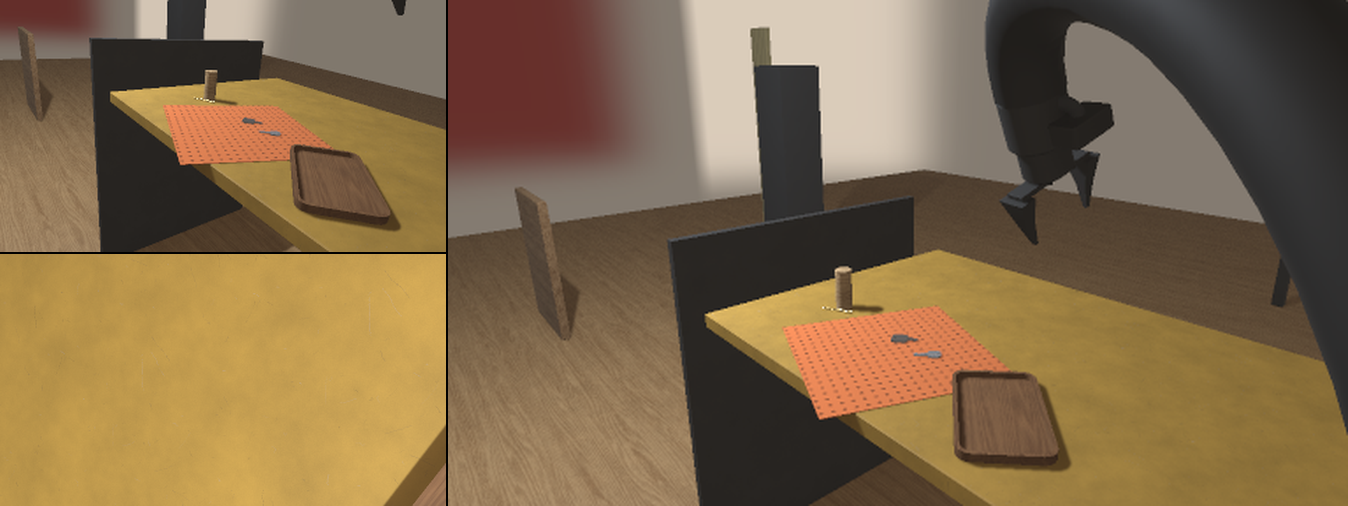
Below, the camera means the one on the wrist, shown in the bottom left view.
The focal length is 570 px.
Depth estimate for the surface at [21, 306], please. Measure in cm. approximately 51.3 cm
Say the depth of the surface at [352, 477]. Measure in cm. approximately 37.2 cm
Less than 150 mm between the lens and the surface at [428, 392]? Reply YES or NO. NO
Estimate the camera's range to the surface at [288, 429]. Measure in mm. approximately 394 mm
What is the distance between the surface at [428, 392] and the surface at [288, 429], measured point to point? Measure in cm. approximately 9.8 cm
